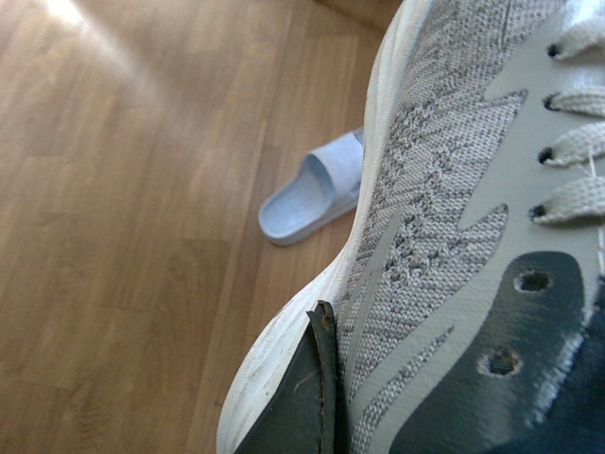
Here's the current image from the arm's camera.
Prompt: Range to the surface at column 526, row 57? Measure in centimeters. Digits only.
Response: 8.1

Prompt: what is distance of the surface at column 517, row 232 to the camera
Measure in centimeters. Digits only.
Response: 6.5

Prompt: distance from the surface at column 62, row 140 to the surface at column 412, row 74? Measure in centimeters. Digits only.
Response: 91.1

